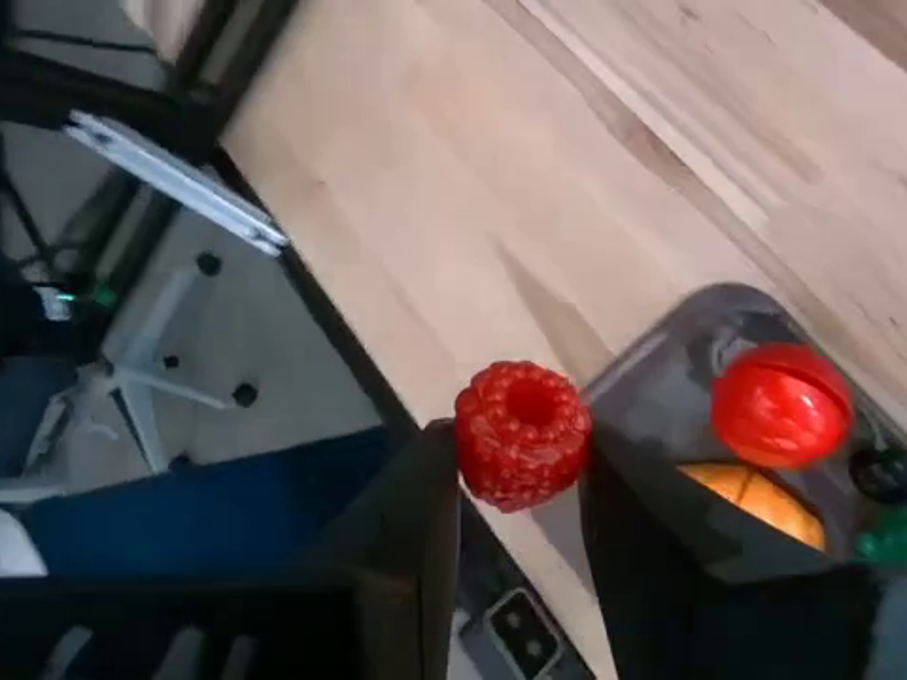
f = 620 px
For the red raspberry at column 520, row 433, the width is 0.8 in.
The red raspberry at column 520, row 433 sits 3.7 in from the camera.
